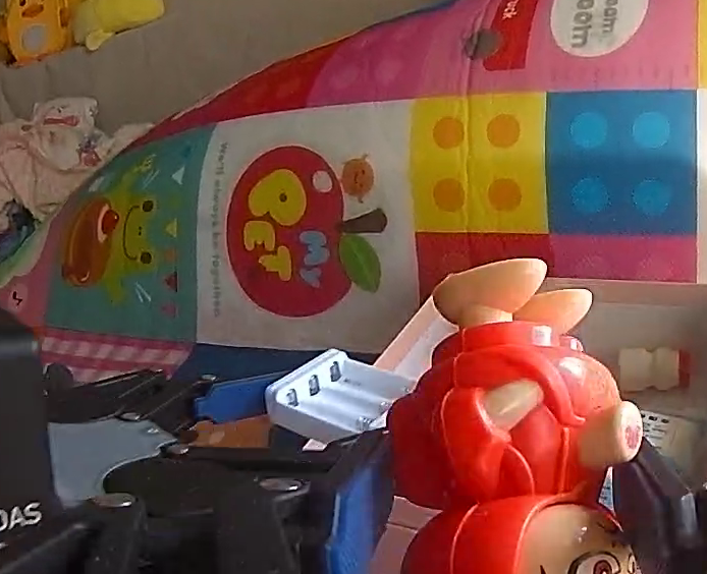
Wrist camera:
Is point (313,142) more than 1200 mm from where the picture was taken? no
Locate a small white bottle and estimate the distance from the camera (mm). (654,368), 419 mm
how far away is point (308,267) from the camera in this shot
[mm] 586 mm
